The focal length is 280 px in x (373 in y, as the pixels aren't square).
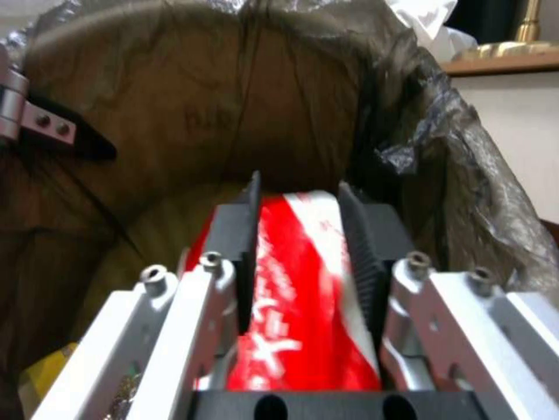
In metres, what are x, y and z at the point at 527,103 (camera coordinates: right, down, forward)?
(0.347, -0.112, 0.391)

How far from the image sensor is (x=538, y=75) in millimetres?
379

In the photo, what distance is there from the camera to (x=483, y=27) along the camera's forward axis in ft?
2.35

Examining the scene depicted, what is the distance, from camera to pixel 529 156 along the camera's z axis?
39.2cm

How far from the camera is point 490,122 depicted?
0.44 metres

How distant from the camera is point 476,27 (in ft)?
2.34

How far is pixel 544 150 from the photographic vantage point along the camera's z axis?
377 mm

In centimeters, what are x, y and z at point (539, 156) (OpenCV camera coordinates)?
(35.5, -5.5, 38.2)

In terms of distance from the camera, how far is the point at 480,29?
0.71 m

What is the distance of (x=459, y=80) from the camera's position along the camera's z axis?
483mm

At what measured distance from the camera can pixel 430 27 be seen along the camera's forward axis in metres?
0.57

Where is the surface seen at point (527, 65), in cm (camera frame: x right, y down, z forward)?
(33.8, -14.8, 38.3)
